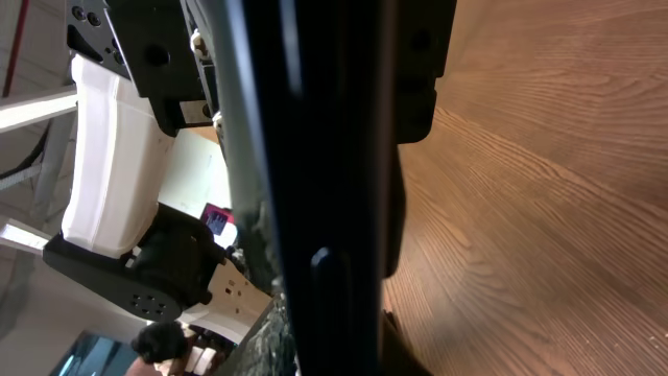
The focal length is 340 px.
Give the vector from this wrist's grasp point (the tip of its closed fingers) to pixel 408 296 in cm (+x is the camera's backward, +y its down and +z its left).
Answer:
(-51.2, 16.2, -14.0)

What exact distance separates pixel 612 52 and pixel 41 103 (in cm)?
326.2

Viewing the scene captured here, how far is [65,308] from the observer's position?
4.281 metres

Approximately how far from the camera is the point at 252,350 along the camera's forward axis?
0.062 metres

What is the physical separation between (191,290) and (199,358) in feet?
5.692

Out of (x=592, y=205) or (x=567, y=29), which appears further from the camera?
(x=567, y=29)

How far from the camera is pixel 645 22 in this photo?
41.9 centimetres

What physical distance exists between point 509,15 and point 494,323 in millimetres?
652

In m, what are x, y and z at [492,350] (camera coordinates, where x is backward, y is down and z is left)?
(-0.405, 0.198, -0.195)

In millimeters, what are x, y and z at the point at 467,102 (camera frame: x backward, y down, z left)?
(-731, -181, -295)

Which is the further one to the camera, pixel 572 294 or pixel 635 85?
pixel 635 85

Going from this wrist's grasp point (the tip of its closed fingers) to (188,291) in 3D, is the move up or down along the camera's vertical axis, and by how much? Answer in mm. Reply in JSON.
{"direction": "down", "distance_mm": 69}

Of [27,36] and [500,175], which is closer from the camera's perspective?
[500,175]

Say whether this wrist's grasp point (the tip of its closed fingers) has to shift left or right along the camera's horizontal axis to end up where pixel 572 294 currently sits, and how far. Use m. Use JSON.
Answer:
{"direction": "right", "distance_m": 0.253}

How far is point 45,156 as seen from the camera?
3515 mm

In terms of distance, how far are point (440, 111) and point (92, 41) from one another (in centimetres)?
76.7

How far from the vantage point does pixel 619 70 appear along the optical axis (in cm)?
42.1

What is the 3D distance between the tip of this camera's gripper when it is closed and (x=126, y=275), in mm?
285

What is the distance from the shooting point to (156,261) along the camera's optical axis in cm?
32.4

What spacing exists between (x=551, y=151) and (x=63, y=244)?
0.569 meters

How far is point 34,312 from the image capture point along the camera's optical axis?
4125mm

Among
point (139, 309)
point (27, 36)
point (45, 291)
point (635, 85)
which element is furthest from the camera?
point (45, 291)

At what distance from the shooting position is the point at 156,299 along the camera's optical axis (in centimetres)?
32.0

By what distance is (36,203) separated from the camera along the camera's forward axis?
11.842ft

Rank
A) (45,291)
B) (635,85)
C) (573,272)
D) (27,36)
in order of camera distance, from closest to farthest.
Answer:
1. (573,272)
2. (635,85)
3. (27,36)
4. (45,291)

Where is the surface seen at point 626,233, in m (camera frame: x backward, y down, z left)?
(-0.330, 0.046, -0.291)

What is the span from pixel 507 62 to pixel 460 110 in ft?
0.423
